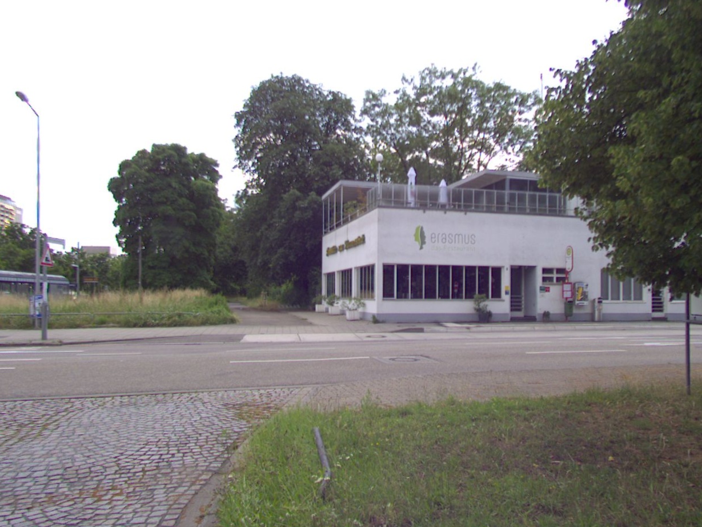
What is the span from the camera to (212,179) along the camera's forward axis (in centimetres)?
7328

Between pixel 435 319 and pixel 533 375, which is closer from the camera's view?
pixel 533 375

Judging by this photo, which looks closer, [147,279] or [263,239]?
[263,239]

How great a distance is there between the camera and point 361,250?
2724cm

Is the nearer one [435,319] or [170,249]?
[435,319]

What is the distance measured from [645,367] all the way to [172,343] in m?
15.4

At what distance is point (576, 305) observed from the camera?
26586 millimetres

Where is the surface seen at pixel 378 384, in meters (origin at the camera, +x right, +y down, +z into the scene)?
(0.50, 2.11, 10.14)

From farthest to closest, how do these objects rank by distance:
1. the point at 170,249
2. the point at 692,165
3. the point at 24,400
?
the point at 170,249 → the point at 24,400 → the point at 692,165

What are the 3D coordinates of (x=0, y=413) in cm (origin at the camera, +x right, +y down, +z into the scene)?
(-469, 195, 776)

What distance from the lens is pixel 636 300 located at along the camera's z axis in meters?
28.0

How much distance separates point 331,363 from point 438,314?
42.3ft

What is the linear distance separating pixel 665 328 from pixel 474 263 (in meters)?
9.92

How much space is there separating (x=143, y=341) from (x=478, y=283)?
1441 centimetres

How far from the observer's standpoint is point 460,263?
84.0 feet

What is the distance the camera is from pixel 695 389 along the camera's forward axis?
8193 millimetres

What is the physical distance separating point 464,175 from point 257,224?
19529 millimetres

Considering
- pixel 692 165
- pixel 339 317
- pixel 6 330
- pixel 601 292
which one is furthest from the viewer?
pixel 339 317

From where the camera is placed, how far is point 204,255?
232 feet

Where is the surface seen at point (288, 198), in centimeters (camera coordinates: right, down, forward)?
(-437, -445, 4078)

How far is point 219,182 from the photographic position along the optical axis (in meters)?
74.7

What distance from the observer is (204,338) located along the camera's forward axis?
2228 cm

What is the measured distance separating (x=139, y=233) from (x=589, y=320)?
5604 centimetres
